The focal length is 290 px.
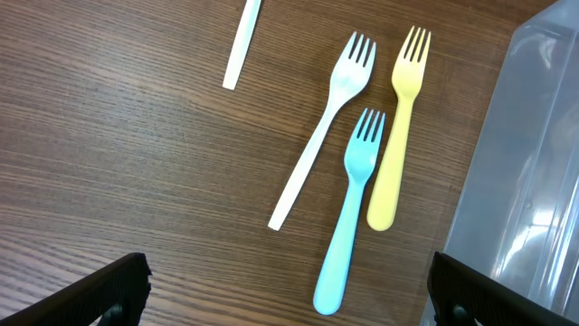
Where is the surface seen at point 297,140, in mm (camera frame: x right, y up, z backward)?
(6, 18, -227)

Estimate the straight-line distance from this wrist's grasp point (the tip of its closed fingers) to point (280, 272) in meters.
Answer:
0.137

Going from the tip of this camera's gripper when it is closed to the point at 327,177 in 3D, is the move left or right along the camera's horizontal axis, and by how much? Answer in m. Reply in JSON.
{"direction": "right", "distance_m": 0.031}

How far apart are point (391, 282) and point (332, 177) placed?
0.319 ft

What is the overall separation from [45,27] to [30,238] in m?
0.149

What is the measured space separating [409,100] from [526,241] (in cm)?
15.6

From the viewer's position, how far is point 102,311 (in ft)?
0.240

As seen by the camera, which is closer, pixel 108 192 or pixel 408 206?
pixel 108 192

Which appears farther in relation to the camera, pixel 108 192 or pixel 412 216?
pixel 412 216

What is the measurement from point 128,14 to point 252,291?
8.84 inches

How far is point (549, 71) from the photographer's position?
252 millimetres

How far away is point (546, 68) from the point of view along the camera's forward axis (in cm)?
25.2

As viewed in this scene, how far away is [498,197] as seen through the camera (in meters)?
0.245

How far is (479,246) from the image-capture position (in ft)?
0.796

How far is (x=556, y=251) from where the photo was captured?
0.249 metres

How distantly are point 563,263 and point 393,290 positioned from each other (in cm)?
15.4

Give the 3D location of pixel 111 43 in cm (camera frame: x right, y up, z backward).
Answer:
(-13.0, 8.7, -21.2)

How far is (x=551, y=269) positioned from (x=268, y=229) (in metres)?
0.246

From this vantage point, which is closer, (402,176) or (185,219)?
(185,219)

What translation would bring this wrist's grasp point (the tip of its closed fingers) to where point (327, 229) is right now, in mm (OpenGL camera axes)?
(30, -17, -133)

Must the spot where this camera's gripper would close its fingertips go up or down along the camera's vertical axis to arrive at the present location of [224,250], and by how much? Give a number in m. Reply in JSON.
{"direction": "down", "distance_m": 0.031}

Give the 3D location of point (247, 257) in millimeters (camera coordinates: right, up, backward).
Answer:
(-32, -71, -221)

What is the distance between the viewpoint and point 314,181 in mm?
228

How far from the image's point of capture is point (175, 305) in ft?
0.702

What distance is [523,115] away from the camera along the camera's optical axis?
0.817 feet
